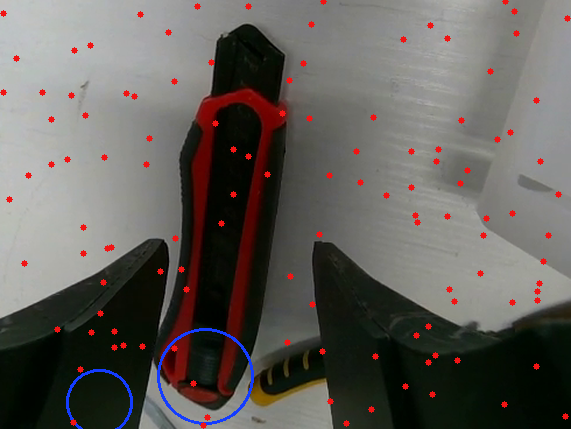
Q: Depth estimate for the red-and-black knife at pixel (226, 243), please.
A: approx. 15.3 cm
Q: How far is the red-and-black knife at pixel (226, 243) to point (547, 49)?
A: approx. 10.3 cm
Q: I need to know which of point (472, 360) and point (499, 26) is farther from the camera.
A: point (499, 26)
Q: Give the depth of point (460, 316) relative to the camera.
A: approx. 17.5 cm
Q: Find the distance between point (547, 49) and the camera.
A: approx. 10.3 cm
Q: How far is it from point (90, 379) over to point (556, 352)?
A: approx. 7.2 cm
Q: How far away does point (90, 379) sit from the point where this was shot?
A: approx. 7.9 cm
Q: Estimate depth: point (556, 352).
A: approx. 3.5 cm
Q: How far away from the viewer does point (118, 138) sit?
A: approx. 16.0 cm
